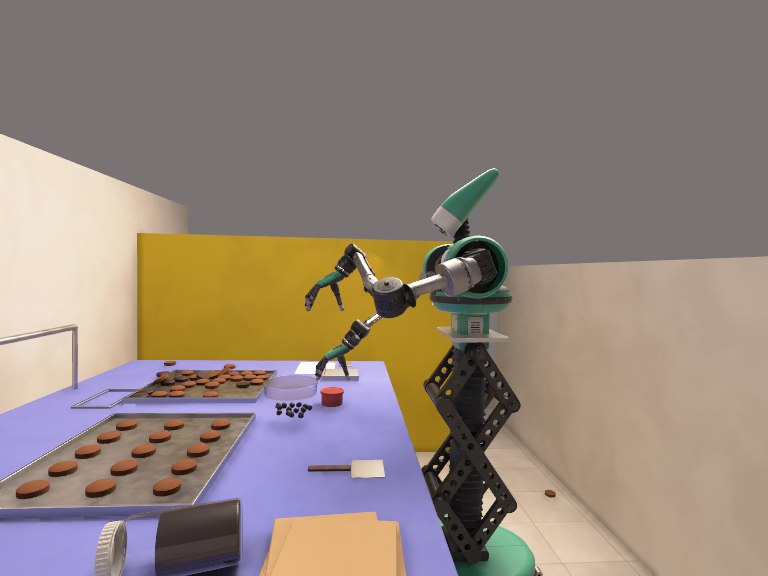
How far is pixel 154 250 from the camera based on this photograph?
108.41 inches

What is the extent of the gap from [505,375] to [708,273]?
214.2 centimetres

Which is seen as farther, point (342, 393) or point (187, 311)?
point (187, 311)

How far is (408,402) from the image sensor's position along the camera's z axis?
2924 millimetres

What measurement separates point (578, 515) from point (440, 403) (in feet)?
4.755

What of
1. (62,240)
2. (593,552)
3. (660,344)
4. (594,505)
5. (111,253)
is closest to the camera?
(660,344)

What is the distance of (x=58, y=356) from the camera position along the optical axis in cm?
202.6

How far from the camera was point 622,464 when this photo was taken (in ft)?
6.515

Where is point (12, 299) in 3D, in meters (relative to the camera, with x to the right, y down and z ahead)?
(-1.569, 0.049, 1.745)

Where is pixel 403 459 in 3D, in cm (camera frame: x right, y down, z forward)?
(5.6, 49.0, 118.2)

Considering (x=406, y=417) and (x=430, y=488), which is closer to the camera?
(x=430, y=488)

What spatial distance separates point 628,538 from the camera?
193.3 centimetres

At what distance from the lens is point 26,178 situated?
1808 mm

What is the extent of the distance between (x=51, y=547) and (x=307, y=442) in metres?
0.637

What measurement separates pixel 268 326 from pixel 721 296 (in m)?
2.423

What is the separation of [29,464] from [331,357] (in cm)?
92.2

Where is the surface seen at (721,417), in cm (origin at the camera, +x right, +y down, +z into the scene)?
(119.4, 45.8, 146.1)

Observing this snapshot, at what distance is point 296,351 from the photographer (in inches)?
112.24

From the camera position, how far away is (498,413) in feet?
4.652

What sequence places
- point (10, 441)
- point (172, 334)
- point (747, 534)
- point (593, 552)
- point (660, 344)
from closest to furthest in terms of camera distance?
point (10, 441), point (747, 534), point (660, 344), point (593, 552), point (172, 334)

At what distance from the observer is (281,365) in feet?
7.596

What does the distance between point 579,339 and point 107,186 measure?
9.429ft

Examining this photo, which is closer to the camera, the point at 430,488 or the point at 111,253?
the point at 430,488
